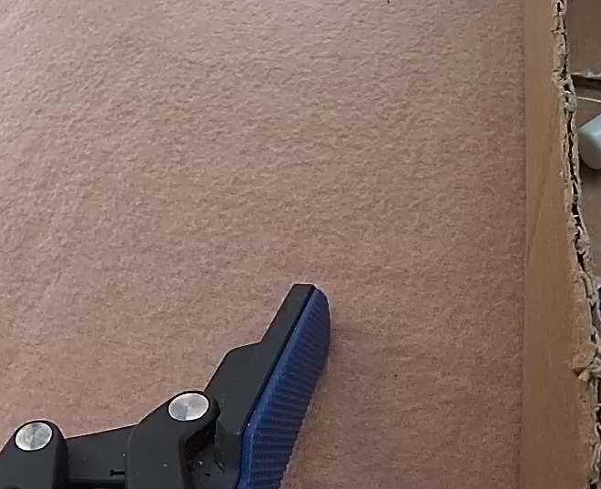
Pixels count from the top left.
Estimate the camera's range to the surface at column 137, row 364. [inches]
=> ~5.3in
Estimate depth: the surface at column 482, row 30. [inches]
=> ~6.7in
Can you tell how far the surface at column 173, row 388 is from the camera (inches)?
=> ~5.1in
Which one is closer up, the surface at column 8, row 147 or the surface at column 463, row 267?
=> the surface at column 463, row 267
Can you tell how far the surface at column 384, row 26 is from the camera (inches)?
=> ~7.0in
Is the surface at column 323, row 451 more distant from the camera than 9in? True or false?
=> false
